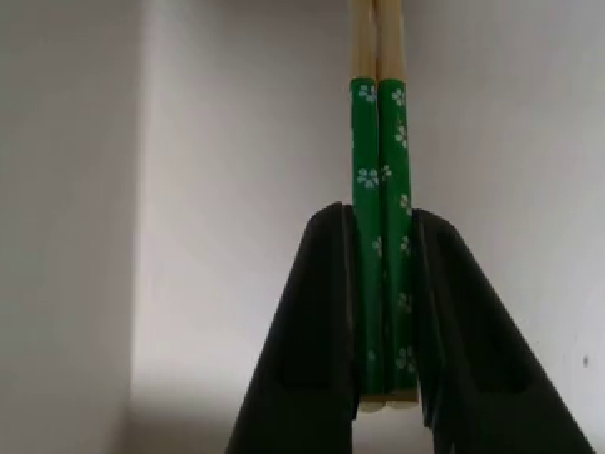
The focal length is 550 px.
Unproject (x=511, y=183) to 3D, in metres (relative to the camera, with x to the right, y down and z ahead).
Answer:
(0.083, -0.017, 0.212)

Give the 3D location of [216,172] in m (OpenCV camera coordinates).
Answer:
(-0.034, -0.022, 0.224)

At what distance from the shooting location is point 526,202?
0.700ft

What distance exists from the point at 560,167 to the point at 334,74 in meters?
0.10

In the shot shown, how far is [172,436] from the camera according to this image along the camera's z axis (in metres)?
0.28

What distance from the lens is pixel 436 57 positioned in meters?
0.20

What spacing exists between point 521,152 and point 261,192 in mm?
104

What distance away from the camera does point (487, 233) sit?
21.8 centimetres

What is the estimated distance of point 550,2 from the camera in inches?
7.58

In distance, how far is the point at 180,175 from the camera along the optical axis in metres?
0.23

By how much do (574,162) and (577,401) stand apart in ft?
0.36

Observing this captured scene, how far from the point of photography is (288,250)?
231 millimetres

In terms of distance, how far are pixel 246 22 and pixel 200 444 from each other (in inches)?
7.98

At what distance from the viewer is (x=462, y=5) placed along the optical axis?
19.6 cm

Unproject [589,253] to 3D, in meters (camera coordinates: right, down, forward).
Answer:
(0.118, 0.011, 0.216)

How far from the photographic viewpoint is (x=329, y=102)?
21.0 cm

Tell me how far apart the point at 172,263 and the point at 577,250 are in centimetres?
17.2

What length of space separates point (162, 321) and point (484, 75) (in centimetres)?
17.5
